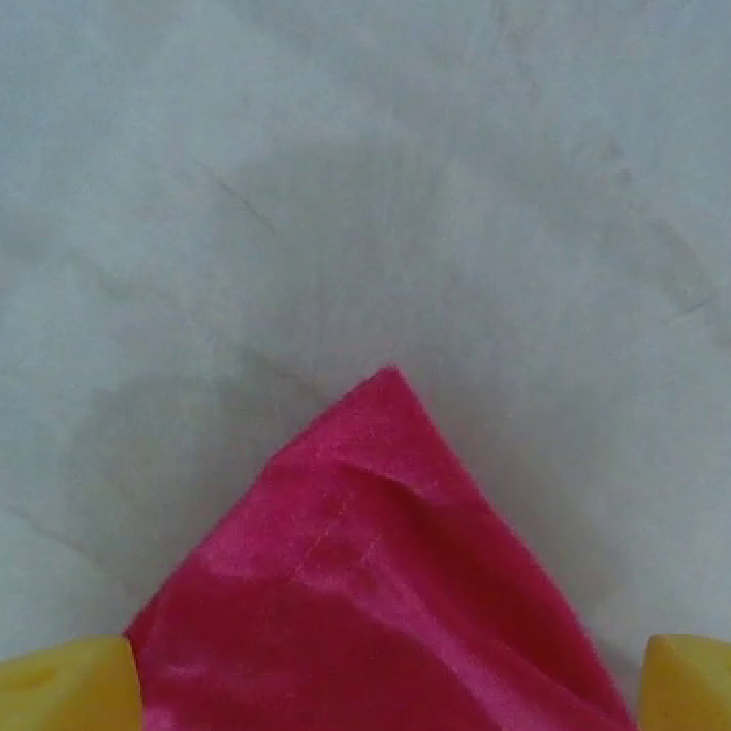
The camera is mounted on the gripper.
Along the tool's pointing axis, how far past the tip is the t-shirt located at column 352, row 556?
1.9cm
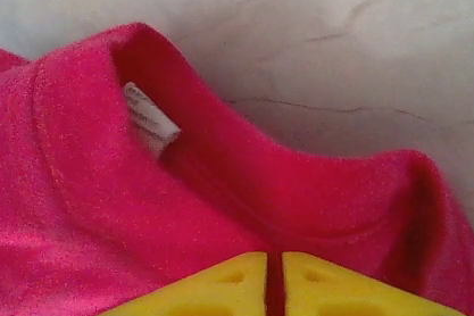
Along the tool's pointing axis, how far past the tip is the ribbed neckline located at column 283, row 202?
1.6cm
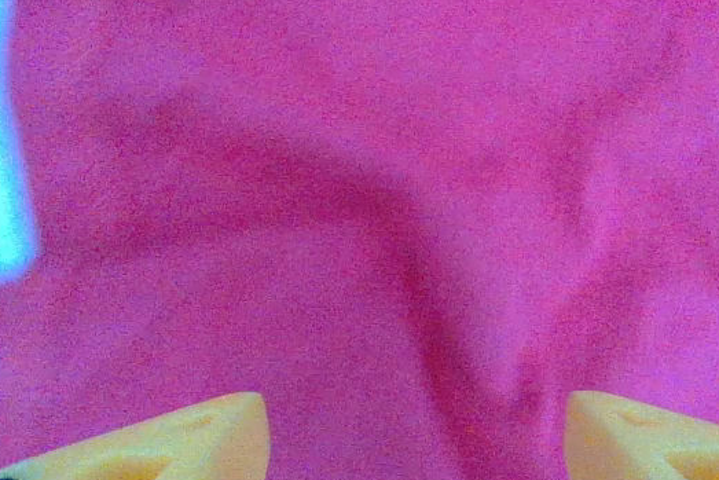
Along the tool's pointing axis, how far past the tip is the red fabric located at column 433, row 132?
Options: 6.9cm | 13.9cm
6.9cm
